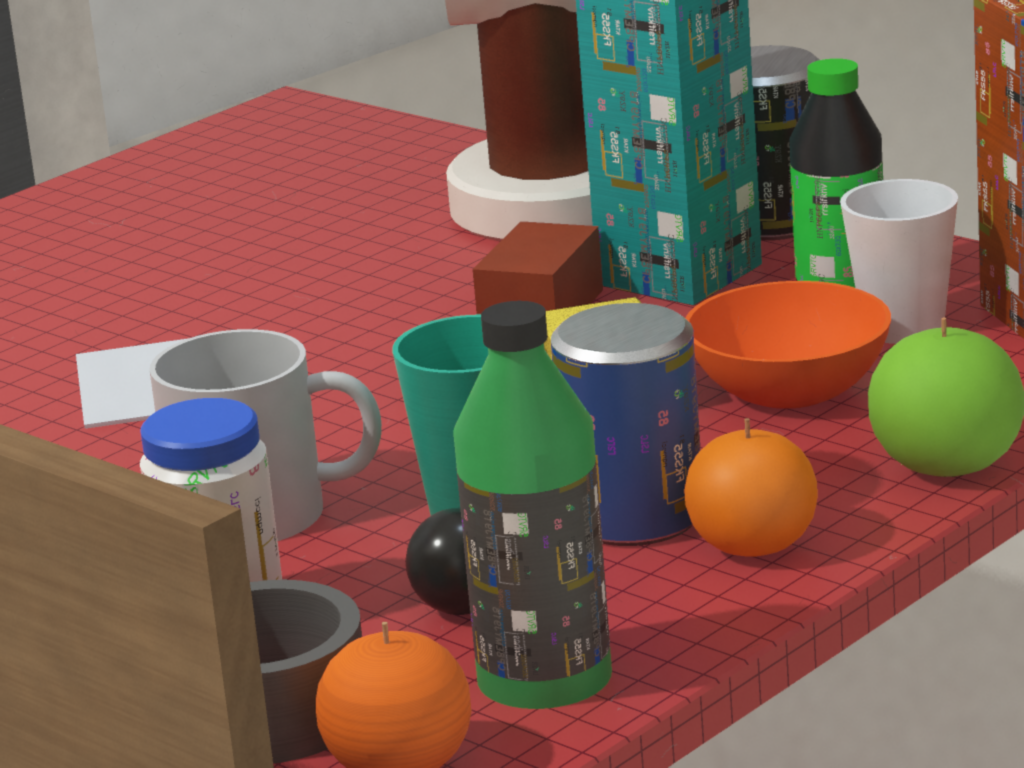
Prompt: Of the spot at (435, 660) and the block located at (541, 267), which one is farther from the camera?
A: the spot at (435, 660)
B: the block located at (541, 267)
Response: B

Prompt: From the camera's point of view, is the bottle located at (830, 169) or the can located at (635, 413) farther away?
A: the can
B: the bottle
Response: B

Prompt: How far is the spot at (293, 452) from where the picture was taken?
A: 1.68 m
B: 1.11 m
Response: A

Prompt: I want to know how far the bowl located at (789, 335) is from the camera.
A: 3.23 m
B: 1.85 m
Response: B

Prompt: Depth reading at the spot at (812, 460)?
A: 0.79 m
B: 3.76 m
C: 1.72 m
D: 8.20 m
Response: C

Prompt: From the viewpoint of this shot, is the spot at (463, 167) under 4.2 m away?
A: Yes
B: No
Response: A

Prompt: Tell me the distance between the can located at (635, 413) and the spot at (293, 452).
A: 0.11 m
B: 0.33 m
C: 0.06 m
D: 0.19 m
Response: D

